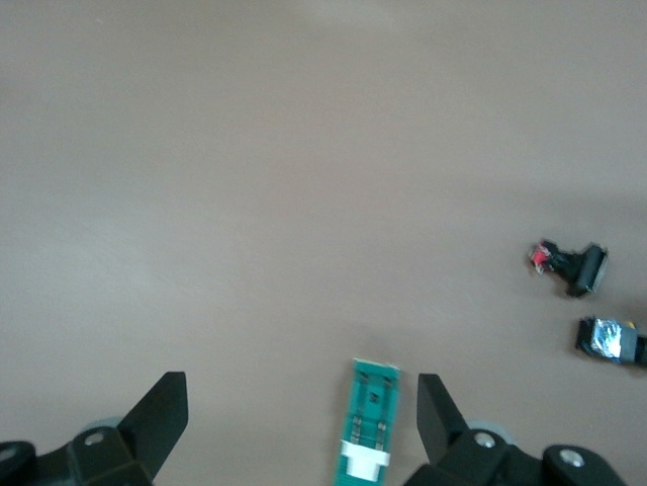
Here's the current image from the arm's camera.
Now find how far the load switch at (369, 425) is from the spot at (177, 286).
around 9.9 inches
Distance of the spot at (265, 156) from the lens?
around 18.6 inches
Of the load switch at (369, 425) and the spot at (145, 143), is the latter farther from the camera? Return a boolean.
true
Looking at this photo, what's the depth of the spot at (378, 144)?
around 18.5 inches
